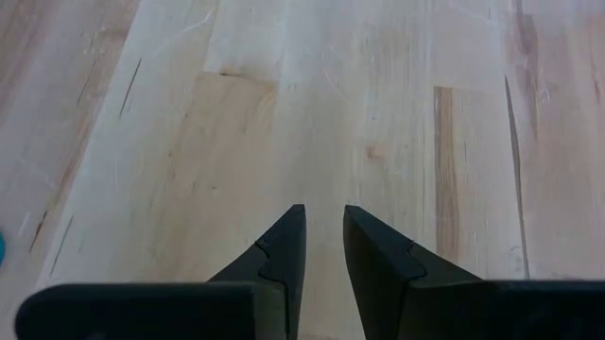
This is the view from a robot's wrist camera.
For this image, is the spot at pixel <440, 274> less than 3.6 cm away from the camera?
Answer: no
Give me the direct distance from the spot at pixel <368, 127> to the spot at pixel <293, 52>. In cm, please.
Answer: They're about 6.1 cm apart.
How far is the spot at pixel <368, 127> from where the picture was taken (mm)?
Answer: 165 mm from the camera.
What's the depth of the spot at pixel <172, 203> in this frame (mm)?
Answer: Roughly 146 mm from the viewpoint.
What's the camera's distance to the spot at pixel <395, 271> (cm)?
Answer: Approximately 6.6 cm.
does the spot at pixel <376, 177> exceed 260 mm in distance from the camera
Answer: no
